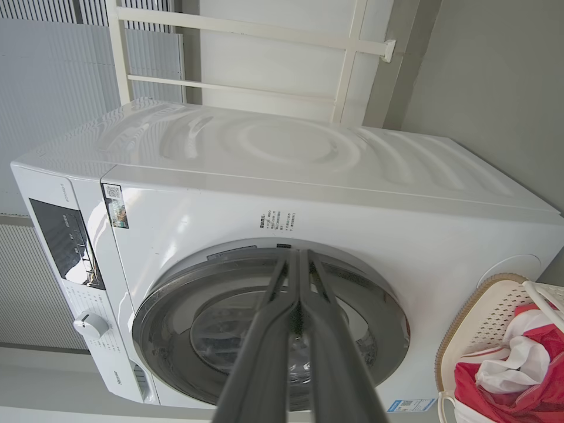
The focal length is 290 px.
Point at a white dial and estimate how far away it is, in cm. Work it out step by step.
Pixel: (90, 325)
Endpoints: (79, 314), (100, 335)
Size in pixels = √((100 − 79)² + (335 − 314)²) = 30 px
Actual size ≈ 5.6 cm
Distance = focal length × actual size / size in pixels = 290 × 5.6 / 30 = 54.1 cm
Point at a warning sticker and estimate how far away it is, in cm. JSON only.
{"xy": [111, 190], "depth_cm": 39.2}
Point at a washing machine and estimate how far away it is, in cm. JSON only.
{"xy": [179, 191], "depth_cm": 39.0}
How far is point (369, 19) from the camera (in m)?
1.089
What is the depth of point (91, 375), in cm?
185.5
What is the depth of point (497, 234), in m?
0.430
